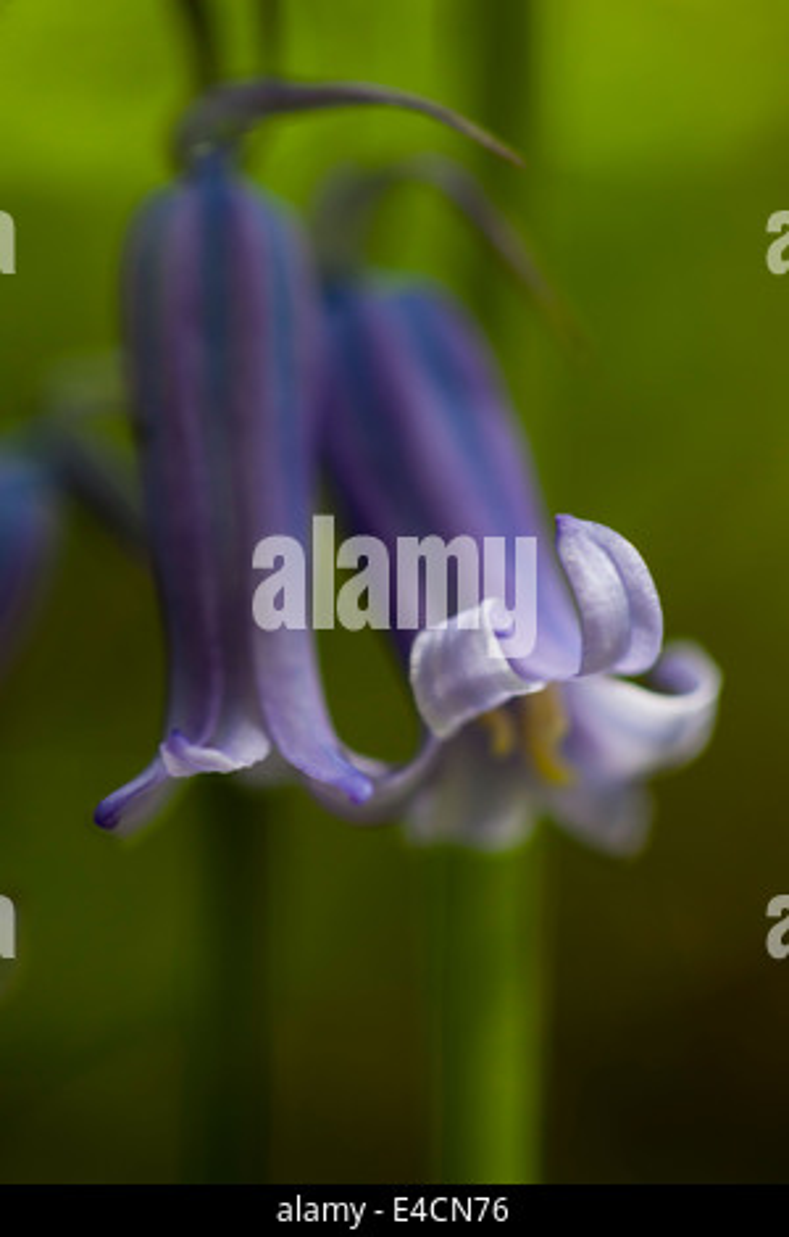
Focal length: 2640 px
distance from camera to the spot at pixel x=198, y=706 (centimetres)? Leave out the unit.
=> 7.5
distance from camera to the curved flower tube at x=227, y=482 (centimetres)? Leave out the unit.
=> 7.6
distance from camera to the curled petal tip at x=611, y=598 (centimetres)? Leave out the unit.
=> 6.9
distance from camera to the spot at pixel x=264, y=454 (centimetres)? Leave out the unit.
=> 7.7
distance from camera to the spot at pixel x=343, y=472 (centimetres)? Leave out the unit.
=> 8.2
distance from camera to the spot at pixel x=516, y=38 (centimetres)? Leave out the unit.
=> 8.1
